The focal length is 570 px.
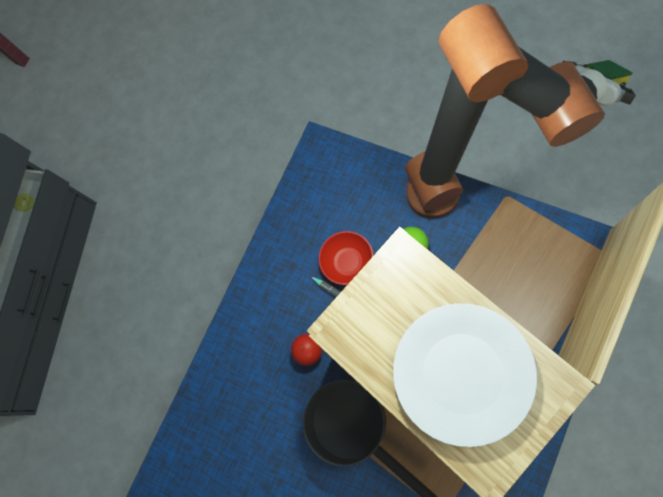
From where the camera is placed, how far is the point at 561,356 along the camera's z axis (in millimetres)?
1182

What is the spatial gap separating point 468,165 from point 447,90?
1.280 meters

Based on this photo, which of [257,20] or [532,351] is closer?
[532,351]

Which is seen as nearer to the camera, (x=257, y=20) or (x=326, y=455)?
(x=326, y=455)

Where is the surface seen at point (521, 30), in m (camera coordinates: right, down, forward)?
(0.765, -0.877, 2.284)

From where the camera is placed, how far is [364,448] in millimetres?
1235

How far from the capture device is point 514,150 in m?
2.160

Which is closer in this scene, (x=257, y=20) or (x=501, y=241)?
(x=501, y=241)

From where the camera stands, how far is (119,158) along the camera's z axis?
242.2 cm

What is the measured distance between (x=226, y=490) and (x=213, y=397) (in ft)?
0.672

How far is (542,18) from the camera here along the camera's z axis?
228.3cm

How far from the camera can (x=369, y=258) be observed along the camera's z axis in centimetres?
132.3

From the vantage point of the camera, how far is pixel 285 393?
129.7cm

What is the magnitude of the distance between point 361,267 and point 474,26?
0.652 meters

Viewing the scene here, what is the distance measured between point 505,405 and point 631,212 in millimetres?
521

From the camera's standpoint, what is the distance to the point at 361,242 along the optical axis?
52.64 inches

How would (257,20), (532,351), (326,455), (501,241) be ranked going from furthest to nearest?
(257,20) → (501,241) → (326,455) → (532,351)

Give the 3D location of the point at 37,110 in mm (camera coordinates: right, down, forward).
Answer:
(-1322, -622, 2554)

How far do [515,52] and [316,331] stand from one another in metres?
0.537

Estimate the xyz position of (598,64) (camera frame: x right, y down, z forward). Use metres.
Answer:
(0.523, -0.360, 1.112)

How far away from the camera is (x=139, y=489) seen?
129.3 cm

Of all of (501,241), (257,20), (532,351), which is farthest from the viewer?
(257,20)

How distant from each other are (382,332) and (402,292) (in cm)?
7.7
